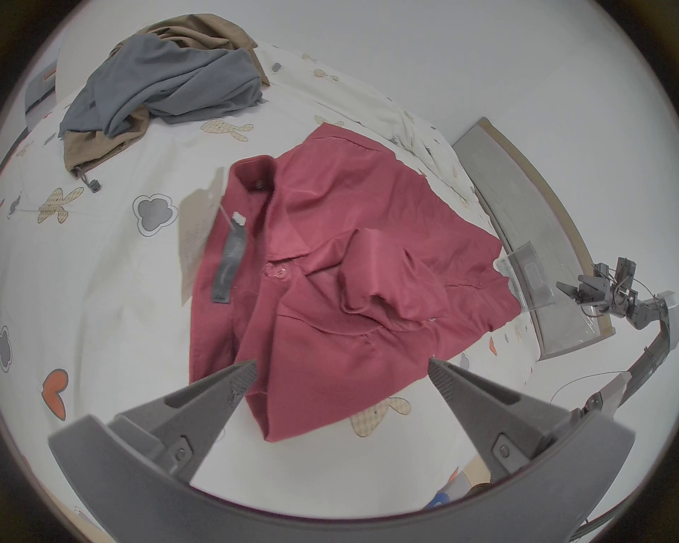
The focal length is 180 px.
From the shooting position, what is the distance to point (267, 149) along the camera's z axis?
8.98 inches

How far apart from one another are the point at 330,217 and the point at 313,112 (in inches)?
14.60

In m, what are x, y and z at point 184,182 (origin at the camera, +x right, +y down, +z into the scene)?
(-0.165, -0.095, 0.146)

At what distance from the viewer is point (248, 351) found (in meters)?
0.101

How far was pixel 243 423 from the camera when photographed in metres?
0.098

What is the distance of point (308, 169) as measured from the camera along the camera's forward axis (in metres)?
0.202

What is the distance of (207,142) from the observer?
179 mm

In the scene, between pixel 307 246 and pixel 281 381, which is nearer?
pixel 281 381

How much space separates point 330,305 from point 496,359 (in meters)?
0.409

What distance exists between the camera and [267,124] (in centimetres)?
25.5

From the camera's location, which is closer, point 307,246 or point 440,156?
point 307,246

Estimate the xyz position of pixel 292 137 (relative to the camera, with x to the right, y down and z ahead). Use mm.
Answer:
(-81, -234, 270)

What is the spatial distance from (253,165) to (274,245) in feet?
0.217

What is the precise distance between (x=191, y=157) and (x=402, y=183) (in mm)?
314

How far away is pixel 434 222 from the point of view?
1.177ft

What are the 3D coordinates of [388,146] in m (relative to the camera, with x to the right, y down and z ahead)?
(0.150, -0.385, 0.482)

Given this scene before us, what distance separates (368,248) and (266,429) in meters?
0.153

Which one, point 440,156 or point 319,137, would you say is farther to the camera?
point 440,156

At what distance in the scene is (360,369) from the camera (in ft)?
0.438

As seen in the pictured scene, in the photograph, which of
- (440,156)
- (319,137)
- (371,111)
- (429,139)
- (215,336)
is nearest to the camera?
(215,336)

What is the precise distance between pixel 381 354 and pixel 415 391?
8.6 cm

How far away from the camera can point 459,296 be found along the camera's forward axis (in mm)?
282

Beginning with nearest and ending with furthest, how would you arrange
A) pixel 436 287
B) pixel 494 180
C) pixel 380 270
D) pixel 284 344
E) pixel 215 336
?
pixel 215 336, pixel 284 344, pixel 380 270, pixel 436 287, pixel 494 180
